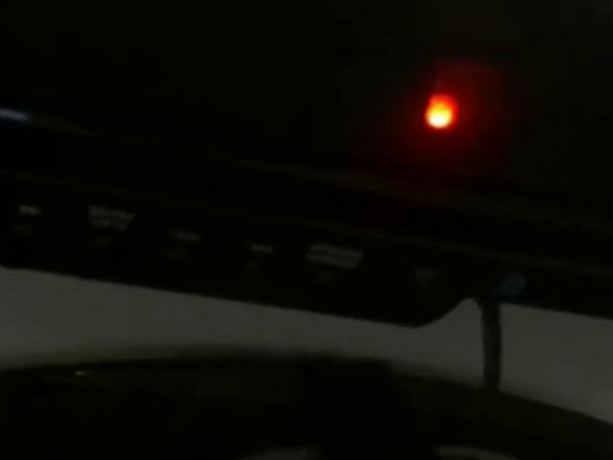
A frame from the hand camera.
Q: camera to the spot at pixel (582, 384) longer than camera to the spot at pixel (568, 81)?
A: yep
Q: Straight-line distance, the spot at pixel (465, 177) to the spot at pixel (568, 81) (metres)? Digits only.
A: 0.031
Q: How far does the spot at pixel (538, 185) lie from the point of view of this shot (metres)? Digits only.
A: 0.193
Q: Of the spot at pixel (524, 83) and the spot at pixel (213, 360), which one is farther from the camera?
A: spot at pixel (213, 360)
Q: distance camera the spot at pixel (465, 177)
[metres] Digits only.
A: 0.188
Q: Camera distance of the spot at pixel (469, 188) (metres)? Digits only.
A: 0.189
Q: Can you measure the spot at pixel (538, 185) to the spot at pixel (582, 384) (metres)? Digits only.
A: 0.147
